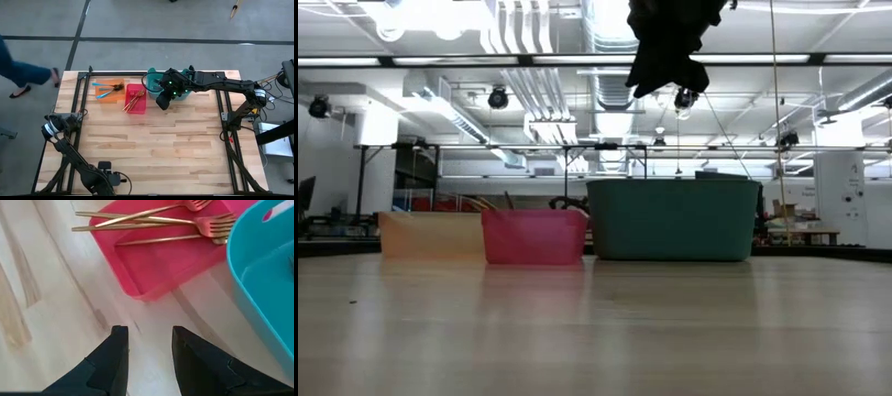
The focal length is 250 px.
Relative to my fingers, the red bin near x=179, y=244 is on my right.
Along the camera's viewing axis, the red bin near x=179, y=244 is 353 mm out.
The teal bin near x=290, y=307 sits 260 mm from the gripper's fingertips.
